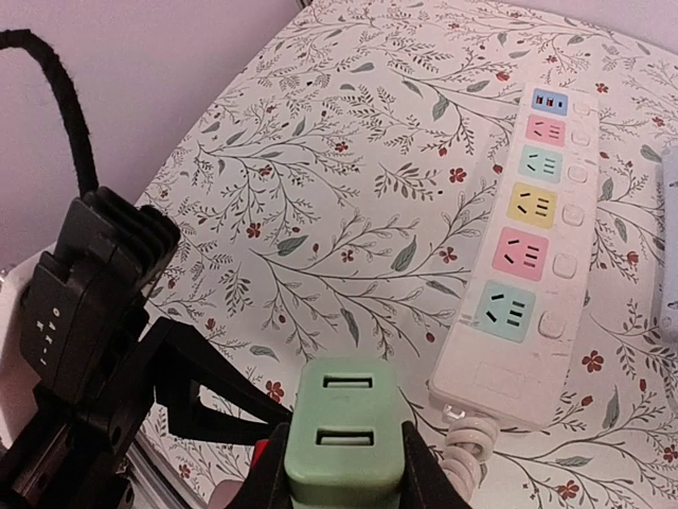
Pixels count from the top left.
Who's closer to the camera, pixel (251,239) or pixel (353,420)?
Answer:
pixel (353,420)
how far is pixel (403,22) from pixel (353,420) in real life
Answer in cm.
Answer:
52.5 centimeters
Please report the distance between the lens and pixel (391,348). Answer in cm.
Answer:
27.2 centimeters
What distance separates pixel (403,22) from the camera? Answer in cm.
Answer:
44.2 centimeters
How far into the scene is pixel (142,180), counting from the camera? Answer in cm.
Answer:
50.0 centimeters
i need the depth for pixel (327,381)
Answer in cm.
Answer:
9.0 centimeters
